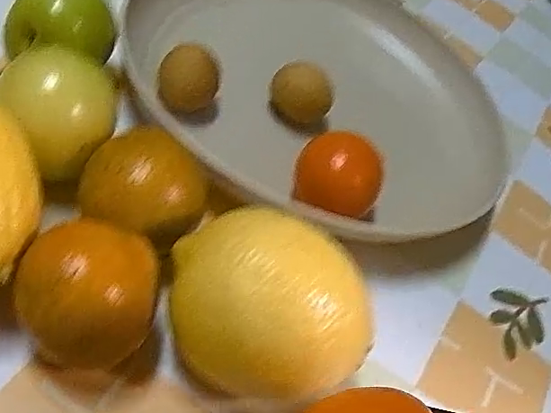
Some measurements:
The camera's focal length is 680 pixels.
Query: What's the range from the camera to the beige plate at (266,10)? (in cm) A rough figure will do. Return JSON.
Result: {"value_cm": 33}
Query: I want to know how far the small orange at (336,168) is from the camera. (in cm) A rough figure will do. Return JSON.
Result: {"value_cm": 25}
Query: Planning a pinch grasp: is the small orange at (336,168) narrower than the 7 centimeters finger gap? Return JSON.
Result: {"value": true}
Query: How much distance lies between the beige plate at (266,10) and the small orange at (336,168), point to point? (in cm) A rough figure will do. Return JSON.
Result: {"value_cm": 14}
